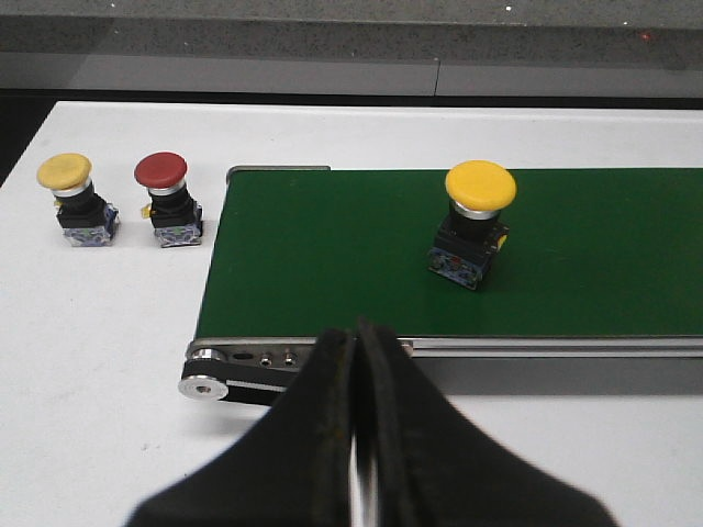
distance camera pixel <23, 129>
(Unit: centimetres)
Around 57 centimetres
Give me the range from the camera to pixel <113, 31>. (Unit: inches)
Around 21 inches
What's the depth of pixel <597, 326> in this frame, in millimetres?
Around 323 millimetres
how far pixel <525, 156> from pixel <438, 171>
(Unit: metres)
Around 0.16 metres
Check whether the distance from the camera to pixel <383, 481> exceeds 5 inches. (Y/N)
N
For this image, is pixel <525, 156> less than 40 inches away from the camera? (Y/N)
Y
